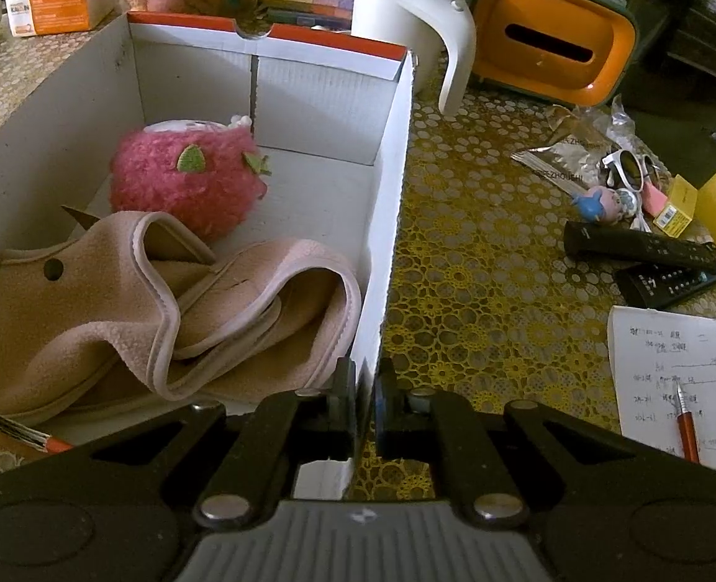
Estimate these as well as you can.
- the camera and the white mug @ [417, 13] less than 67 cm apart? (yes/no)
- Yes.
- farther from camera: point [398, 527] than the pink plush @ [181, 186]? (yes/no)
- No.
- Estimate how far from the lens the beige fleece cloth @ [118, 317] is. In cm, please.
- 19.8 cm.
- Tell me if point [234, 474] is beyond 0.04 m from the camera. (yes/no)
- Yes.
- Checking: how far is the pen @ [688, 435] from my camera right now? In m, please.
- I'd say 0.247 m.
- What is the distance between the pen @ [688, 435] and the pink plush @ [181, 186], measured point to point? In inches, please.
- Approximately 13.7 in.
